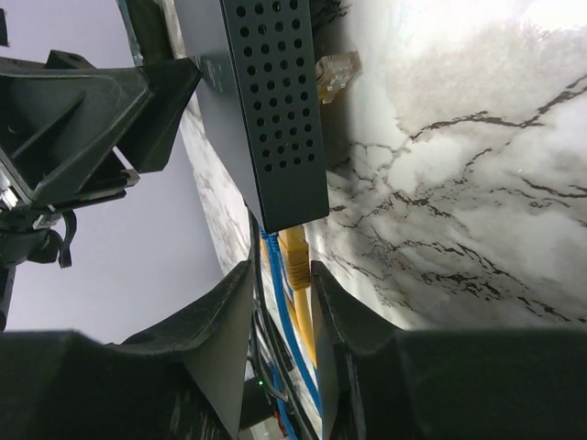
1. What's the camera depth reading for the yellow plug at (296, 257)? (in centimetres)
14.3 cm
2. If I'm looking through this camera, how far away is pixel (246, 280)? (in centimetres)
12.2 cm
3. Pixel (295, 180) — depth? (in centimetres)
12.0 cm
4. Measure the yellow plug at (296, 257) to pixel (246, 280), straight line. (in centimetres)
2.8 cm
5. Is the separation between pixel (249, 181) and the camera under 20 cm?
yes
